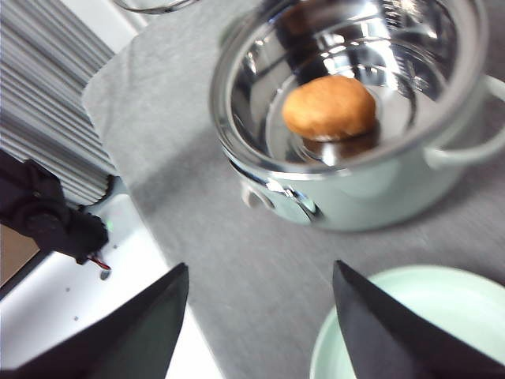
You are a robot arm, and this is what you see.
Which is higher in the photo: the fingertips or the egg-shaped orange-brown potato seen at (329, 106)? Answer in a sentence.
In the photo, the egg-shaped orange-brown potato seen at (329, 106) appears higher than the fingertips.
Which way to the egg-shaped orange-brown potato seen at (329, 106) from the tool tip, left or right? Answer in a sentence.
The side of the gripper that the egg-shaped orange-brown potato seen at (329, 106) is on is the right.
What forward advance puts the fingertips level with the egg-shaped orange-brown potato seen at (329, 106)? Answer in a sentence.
The approach depth from the fingertips to the egg-shaped orange-brown potato seen at (329, 106) is about 23.5 cm.
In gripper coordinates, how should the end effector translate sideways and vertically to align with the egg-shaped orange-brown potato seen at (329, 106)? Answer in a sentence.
The in-plane displacement from the gripper axis to the egg-shaped orange-brown potato seen at (329, 106) amounts to 6.6 cm right and 2.3 cm up.
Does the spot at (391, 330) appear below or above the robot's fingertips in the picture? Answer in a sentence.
In the picture, the spot at (391, 330) is below the robot's fingertips.
